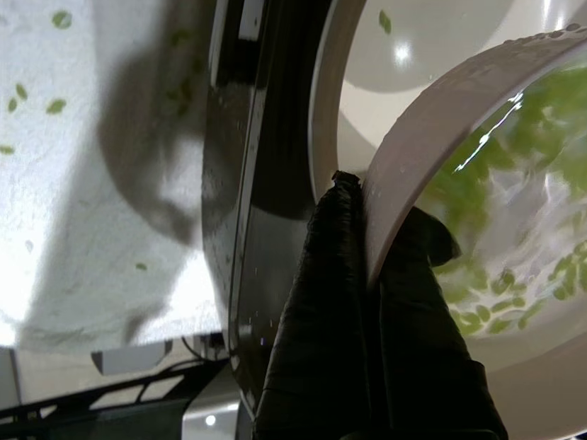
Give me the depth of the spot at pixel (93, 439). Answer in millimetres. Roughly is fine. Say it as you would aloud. four hundred nine millimetres
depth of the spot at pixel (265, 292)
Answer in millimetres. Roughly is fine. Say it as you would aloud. two hundred one millimetres
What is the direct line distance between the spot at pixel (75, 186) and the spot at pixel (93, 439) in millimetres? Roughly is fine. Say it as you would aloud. two hundred forty-one millimetres
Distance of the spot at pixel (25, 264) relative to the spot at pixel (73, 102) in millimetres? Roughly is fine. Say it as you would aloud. one hundred nineteen millimetres
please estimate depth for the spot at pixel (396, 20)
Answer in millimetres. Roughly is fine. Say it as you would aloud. two hundred seventy-seven millimetres
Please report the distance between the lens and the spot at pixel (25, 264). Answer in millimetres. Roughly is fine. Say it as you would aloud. three hundred twenty-two millimetres
